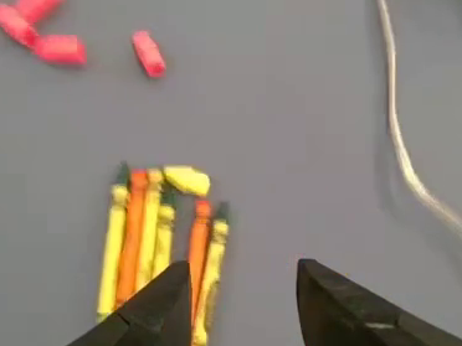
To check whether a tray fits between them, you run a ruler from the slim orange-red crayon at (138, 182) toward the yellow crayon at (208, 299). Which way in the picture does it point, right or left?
right
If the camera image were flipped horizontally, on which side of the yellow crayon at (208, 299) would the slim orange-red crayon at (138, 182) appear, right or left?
right
